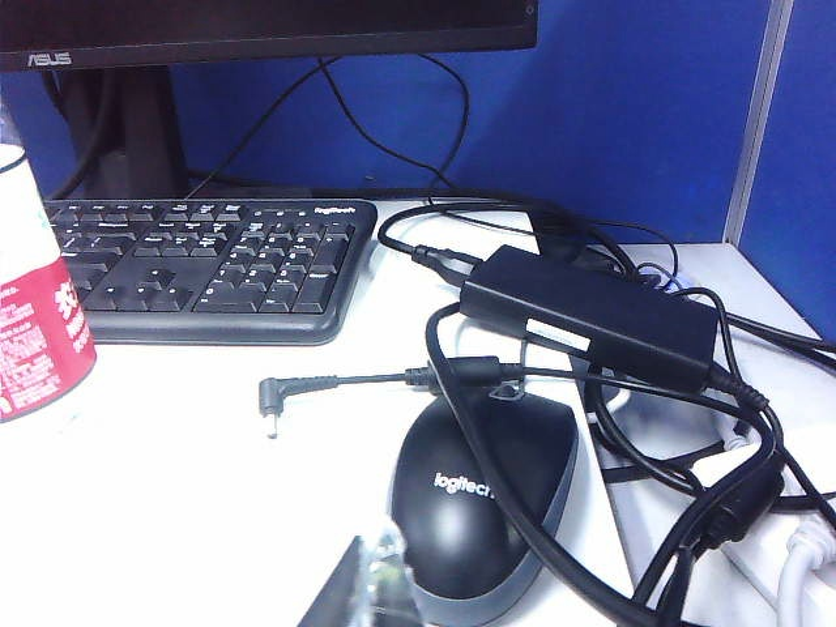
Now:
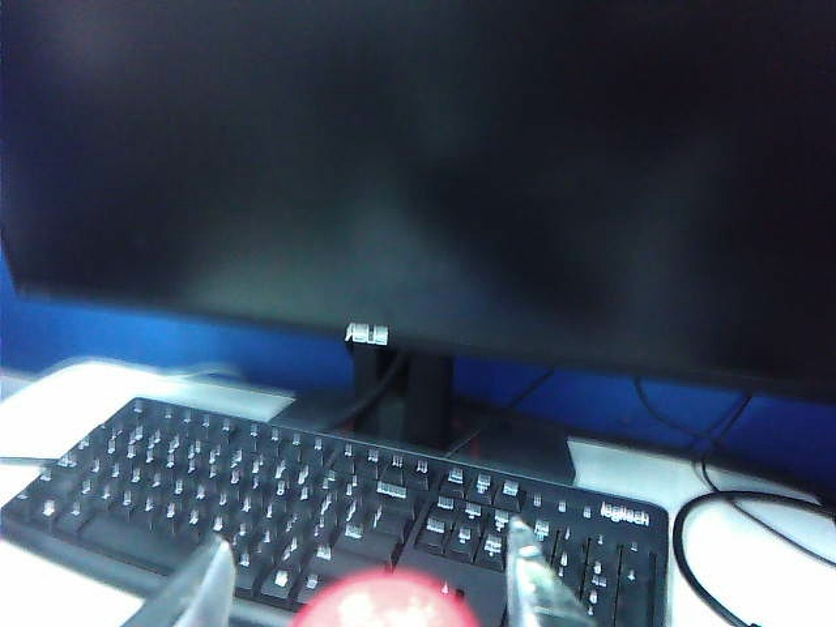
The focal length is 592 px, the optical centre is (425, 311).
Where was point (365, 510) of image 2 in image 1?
[84, 239]
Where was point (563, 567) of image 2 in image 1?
[270, 243]
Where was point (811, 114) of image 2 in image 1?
out of view
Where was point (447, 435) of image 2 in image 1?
[182, 189]
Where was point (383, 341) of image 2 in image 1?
[66, 59]
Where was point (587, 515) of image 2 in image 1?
[302, 214]
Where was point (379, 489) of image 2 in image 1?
[101, 224]
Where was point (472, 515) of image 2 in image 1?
[191, 226]
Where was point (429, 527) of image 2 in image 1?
[147, 239]
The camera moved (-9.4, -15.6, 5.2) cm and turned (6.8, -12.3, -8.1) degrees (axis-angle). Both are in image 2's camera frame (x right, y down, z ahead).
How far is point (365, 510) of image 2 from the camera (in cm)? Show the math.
Match in image 1: (84, 239)
Lens distortion: small
Corrected for the turn = (84, 239) rotated by (-6.8, 12.3, 8.1) degrees = (246, 279)
Shift in y = 279 - 510 = -231 px
Pixels from centre = 279 - 311 = -32 px
Depth = (focal length * move down - pixels from centre * move ahead) / shift = (592 * (-15.6) - (-32) * 5.2) / (-231) = (-9235.2 - (-166.4)) / (-231) = -9068.8 / (-231) = 39.3 cm
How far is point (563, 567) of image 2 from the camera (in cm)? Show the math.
Match in image 1: (270, 243)
Lens distortion: small
Corrected for the turn = (270, 243) rotated by (-6.8, 12.3, 8.1) degrees = (407, 303)
Shift in y = 303 - 567 = -264 px
Pixels from centre = 303 - 311 = -8 px
Depth = (focal length * move down - pixels from centre * move ahead) / shift = (592 * (-15.6) - (-8) * 5.2) / (-264) = (-9235.2 - (-41.6)) / (-264) = -9193.6 / (-264) = 34.8 cm
